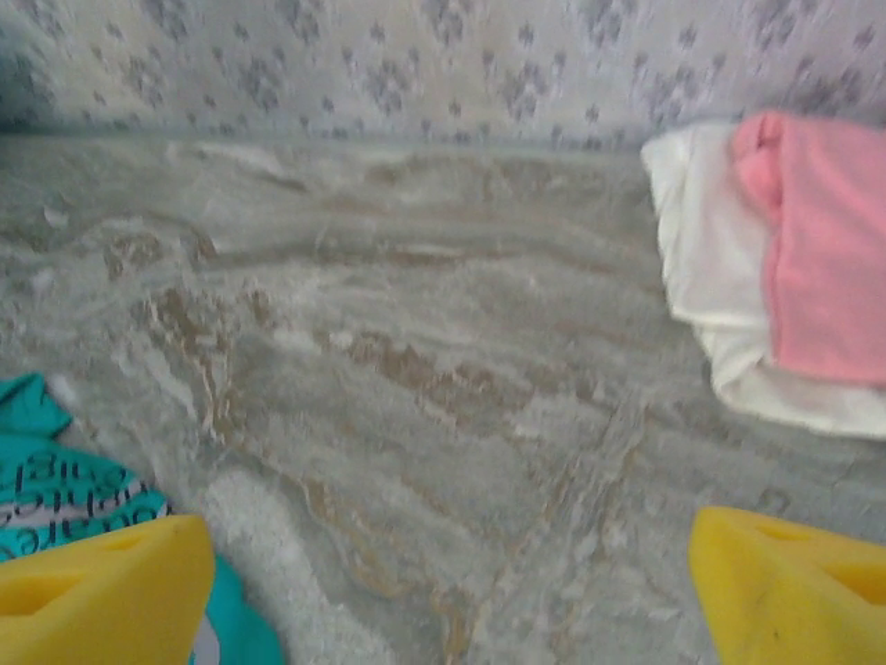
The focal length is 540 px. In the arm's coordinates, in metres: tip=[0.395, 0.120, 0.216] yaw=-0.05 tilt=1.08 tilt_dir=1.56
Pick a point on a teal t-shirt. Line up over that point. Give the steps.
Teal t-shirt: pixel (62, 495)
Going straight down, the gripper lands at: (485, 658)
Gap right in the picture ≈ -0.212 m
Gap up in the picture ≈ 0.074 m
Picture right, in the arm's axes = (cos(yaw), sin(yaw)) = (cos(-0.05), sin(-0.05)) = (0.999, -0.050)
Picture up, in the arm's axes = (-sin(yaw), cos(yaw)) = (0.050, 0.999)
Move = gap right × picture right + gap up × picture up = -0.212 × (0.999, -0.050) + 0.074 × (0.050, 0.999) = (-0.208, 0.085) m
Target = tip + move = (0.395, 0.120) + (-0.208, 0.085) = (0.187, 0.205) m
Length of the move = √((-0.208)² + 0.085²) = 0.225 m
Already lined up (within 0.02 m)? 0.225 ≥ 0.02, so no
